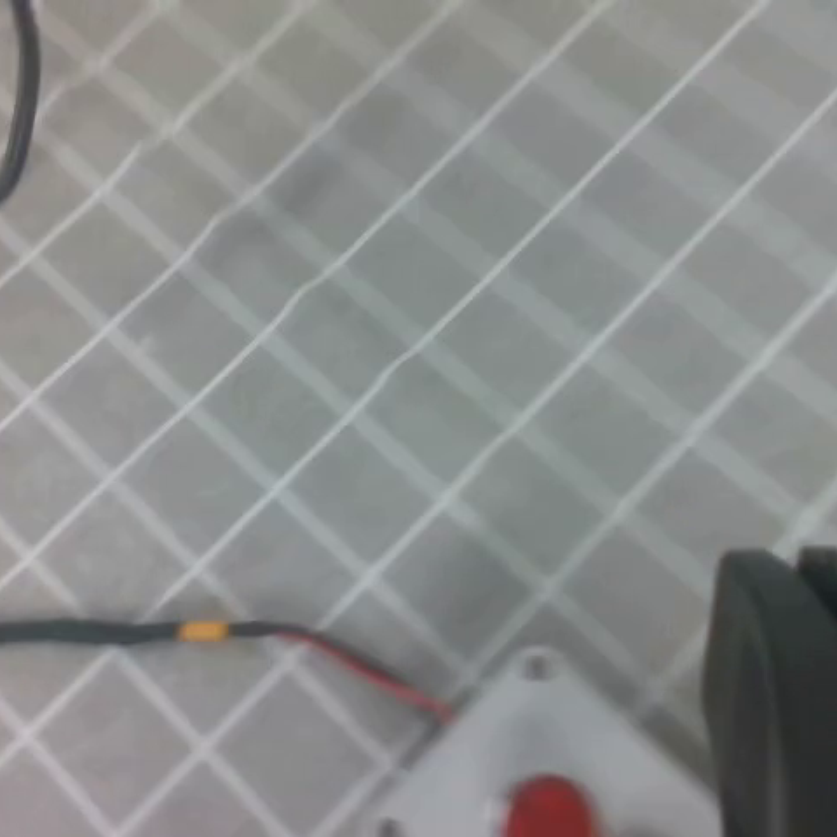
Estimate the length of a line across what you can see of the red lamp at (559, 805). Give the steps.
Physical size ≈ 2.1 cm
Opposite edges: (508, 805), (590, 805)
Size in the image = 590 − 508 = 82 px
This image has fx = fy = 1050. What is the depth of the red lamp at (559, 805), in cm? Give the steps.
Depth = focal length × physical size ÷ size in the image = 1050 × 2.1 ÷ 82 = 26.9 cm
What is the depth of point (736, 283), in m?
0.40
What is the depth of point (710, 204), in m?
0.41
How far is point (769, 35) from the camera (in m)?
0.43
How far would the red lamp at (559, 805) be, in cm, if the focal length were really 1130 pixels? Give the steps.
Depth = focal length × physical size ÷ size in the image = 1130 × 2.1 ÷ 82 = 28.9 cm
